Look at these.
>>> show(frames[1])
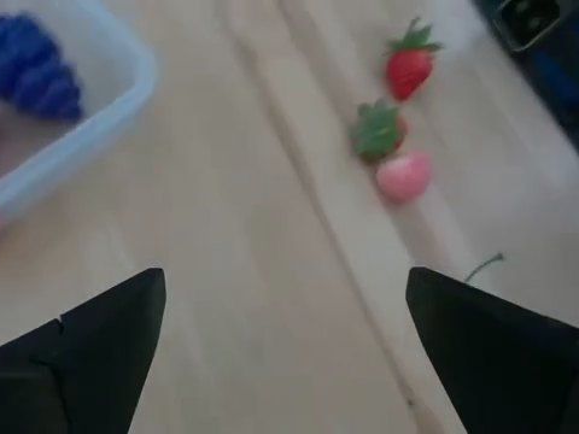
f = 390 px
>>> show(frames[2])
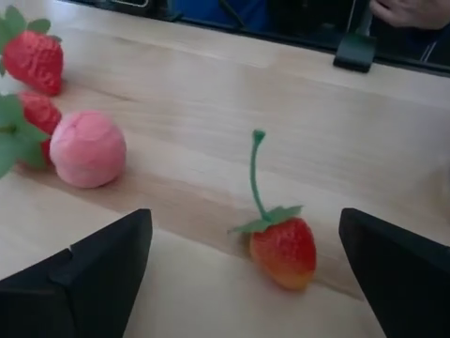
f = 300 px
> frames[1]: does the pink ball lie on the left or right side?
Right.
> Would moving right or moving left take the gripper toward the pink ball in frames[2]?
Left.
